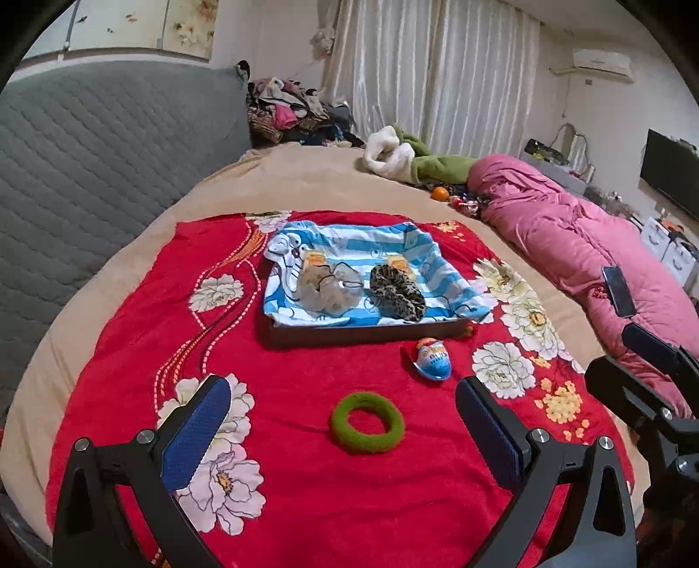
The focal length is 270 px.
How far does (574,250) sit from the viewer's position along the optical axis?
1.812 feet

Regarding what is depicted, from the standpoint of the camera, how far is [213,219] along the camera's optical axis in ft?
2.061

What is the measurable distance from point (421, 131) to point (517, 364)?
267.1 cm

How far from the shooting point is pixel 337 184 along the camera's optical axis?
94.1 cm

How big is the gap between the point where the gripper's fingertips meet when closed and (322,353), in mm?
243

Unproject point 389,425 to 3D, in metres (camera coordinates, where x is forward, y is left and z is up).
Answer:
(0.278, -0.050, -0.142)

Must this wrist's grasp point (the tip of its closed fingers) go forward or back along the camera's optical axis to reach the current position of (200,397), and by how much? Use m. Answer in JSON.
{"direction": "back", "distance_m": 0.042}

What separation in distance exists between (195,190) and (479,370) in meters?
1.040

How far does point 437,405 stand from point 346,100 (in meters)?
2.721

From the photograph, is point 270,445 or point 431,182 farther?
point 431,182

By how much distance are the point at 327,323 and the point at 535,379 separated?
0.336 meters

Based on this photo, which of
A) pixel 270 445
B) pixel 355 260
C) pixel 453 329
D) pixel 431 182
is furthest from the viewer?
pixel 431 182

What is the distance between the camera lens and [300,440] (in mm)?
262

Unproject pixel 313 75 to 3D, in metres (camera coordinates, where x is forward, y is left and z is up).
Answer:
(1.933, 0.308, 2.156)

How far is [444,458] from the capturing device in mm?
249

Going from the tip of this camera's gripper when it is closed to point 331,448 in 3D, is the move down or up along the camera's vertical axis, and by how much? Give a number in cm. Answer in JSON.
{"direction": "down", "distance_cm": 12.4}

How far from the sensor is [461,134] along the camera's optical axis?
7.531 feet

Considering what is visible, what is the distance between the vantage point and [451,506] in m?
0.201

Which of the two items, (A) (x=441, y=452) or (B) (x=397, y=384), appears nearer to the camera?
(A) (x=441, y=452)

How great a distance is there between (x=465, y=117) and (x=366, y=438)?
306.8 cm

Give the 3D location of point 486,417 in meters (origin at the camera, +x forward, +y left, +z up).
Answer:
(0.081, -0.051, -0.042)

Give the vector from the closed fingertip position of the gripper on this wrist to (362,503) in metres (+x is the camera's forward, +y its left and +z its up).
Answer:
(0.076, -0.017, -0.163)

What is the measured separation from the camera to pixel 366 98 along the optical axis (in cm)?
206.8

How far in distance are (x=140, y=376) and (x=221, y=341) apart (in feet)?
0.442

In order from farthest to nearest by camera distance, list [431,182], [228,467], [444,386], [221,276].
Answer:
[431,182]
[221,276]
[444,386]
[228,467]

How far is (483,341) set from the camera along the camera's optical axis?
40.0 centimetres
